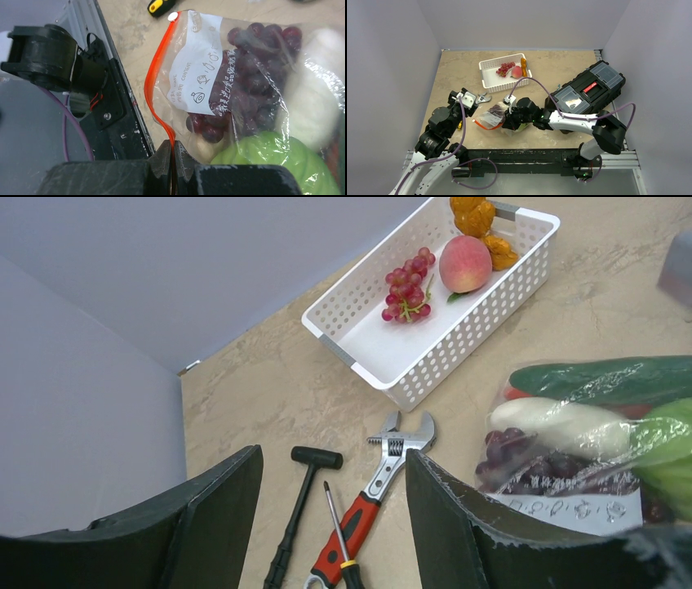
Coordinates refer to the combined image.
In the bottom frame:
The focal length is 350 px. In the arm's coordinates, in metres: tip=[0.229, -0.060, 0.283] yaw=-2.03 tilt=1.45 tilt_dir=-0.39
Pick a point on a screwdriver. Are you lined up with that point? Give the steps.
Screwdriver: pixel (339, 532)
Going straight down, the gripper lands at: (458, 556)
Gap right in the image ≈ -0.124 m
Gap up in the image ≈ 0.030 m
Image right, in the arm's axes = (cos(yaw), sin(yaw)) = (cos(-2.03), sin(-2.03)) = (-0.443, -0.896)
Image up, in the arm's axes = (-sin(yaw), cos(yaw)) = (0.896, -0.443)
Move = gap right × image right + gap up × image up = -0.124 × (-0.443, -0.896) + 0.030 × (0.896, -0.443) = (0.082, 0.098) m
Target = tip + move = (0.229, -0.060) + (0.082, 0.098) = (0.311, 0.038) m
Distance to move = √(0.082² + 0.098²) = 0.128 m
Lined up (within 0.02 m)? 0.128 ≥ 0.02, so no
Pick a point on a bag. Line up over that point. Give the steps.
Bag: pixel (588, 442)
Going straight down, the gripper lands at: (458, 556)
Gap right in the image ≈ 0.134 m
Gap up in the image ≈ 0.071 m
Image right, in the arm's axes = (cos(yaw), sin(yaw)) = (cos(-2.03), sin(-2.03)) = (-0.443, -0.896)
Image up, in the arm's axes = (-sin(yaw), cos(yaw)) = (0.896, -0.443)
Move = gap right × image right + gap up × image up = 0.134 × (-0.443, -0.896) + 0.071 × (0.896, -0.443) = (0.004, -0.152) m
Target = tip + move = (0.229, -0.060) + (0.004, -0.152) = (0.233, -0.212) m
Distance to move = √(0.004² + (-0.152)²) = 0.152 m
Lined up already (within 0.02 m)? 0.152 ≥ 0.02, so no
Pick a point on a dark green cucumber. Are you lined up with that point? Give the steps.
Dark green cucumber: pixel (620, 378)
Going straight down, the gripper lands at: (458, 556)
Gap right in the image ≈ 0.171 m
Gap up in the image ≈ 0.116 m
Image right, in the arm's axes = (cos(yaw), sin(yaw)) = (cos(-2.03), sin(-2.03)) = (-0.443, -0.896)
Image up, in the arm's axes = (-sin(yaw), cos(yaw)) = (0.896, -0.443)
Move = gap right × image right + gap up × image up = 0.171 × (-0.443, -0.896) + 0.116 × (0.896, -0.443) = (0.028, -0.205) m
Target = tip + move = (0.229, -0.060) + (0.028, -0.205) = (0.257, -0.265) m
Distance to move = √(0.028² + (-0.205)²) = 0.207 m
Lined up (within 0.02 m)? 0.207 ≥ 0.02, so no
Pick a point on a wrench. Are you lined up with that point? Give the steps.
Wrench: pixel (383, 475)
Going straight down, the gripper lands at: (458, 556)
Gap right in the image ≈ -0.071 m
Gap up in the image ≈ 0.092 m
Image right, in the arm's axes = (cos(yaw), sin(yaw)) = (cos(-2.03), sin(-2.03)) = (-0.443, -0.896)
Image up, in the arm's axes = (-sin(yaw), cos(yaw)) = (0.896, -0.443)
Move = gap right × image right + gap up × image up = -0.071 × (-0.443, -0.896) + 0.092 × (0.896, -0.443) = (0.114, 0.023) m
Target = tip + move = (0.229, -0.060) + (0.114, 0.023) = (0.343, -0.037) m
Distance to move = √(0.114² + 0.023²) = 0.116 m
Lined up (within 0.02 m)? 0.116 ≥ 0.02, so no
